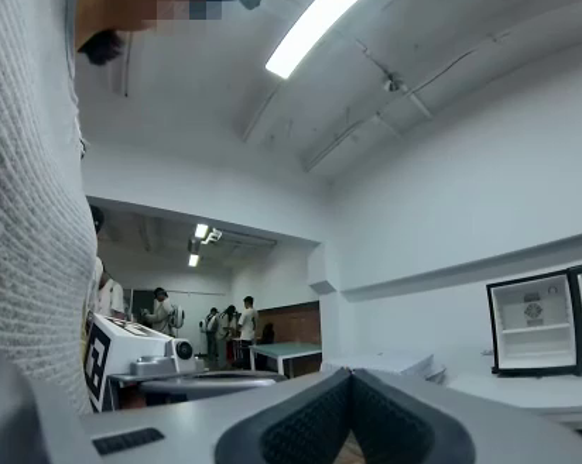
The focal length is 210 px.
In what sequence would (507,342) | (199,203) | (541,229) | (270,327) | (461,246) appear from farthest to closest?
(270,327) > (199,203) > (461,246) > (541,229) > (507,342)

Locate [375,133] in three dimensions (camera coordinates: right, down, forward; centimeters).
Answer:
(95.9, -124.3, 242.3)

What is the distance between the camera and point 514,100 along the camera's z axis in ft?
3.669

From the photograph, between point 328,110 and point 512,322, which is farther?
point 328,110

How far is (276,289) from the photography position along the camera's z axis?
460.3 cm

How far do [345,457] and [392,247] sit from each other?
2.082 meters

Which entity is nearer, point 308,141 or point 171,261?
point 308,141

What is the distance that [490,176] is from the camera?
127.9cm

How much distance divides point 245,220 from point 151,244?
5251 millimetres

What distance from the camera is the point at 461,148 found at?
156.5cm

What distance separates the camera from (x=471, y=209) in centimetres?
139.3

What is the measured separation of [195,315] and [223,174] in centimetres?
499.3

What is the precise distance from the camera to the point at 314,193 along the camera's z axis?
10.437 feet

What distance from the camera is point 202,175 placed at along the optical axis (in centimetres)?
253.6

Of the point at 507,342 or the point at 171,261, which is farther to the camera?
the point at 171,261

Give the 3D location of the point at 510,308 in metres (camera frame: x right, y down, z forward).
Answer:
(1.202, 0.393, 0.739)

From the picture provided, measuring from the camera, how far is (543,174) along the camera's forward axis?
892mm

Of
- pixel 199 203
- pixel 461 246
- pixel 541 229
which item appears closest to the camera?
pixel 541 229

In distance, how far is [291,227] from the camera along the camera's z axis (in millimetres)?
2807

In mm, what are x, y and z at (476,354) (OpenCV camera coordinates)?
(1450, 970, 1111)

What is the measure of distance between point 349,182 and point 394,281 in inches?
62.46

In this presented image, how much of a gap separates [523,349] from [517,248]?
776 millimetres

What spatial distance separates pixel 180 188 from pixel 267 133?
1327mm
